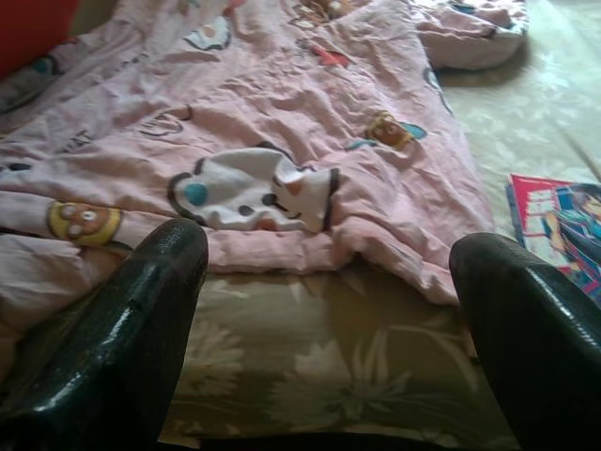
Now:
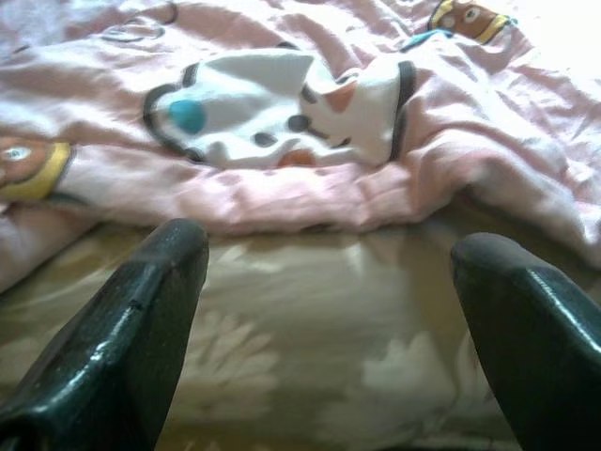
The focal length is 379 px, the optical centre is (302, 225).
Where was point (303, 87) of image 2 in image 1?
[274, 176]
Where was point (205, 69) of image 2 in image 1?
[209, 162]
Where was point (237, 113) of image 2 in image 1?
[228, 192]
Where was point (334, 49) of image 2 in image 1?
[299, 146]
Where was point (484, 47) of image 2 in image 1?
[397, 153]
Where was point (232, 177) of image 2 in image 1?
[222, 235]
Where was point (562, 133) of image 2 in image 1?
[435, 217]
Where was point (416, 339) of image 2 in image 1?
[328, 343]
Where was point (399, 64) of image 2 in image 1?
[331, 170]
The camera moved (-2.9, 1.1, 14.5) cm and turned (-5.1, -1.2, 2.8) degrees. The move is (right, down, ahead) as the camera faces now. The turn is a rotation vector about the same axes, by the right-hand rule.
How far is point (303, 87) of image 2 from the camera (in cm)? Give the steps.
Same point in image 1: (274, 176)
Lens distortion: small
With the camera's turn undone = (274, 176) rotated by (5.1, 1.2, -2.8) degrees = (278, 143)
Parallax in y = 143 - 87 = 56 px
Pixels from centre = 143 - 225 = -82 px
Depth = (focal length * move down - pixels from centre * move ahead) / parallax = (379 * 1.1 - (-82) * 14.5) / 56 = (416.9 - (-1189)) / 56 = 1605.9 / 56 = 28.7 cm
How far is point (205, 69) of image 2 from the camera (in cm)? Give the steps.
Same point in image 1: (209, 162)
Lens distortion: small
With the camera's turn undone = (209, 162) rotated by (5.1, 1.2, -2.8) degrees = (212, 132)
Parallax in y = 132 - 69 = 63 px
Pixels from centre = 132 - 225 = -93 px
Depth = (focal length * move down - pixels from centre * move ahead) / parallax = (379 * 1.1 - (-93) * 14.5) / 63 = (416.9 - (-1348.5)) / 63 = 1765.4 / 63 = 28.0 cm
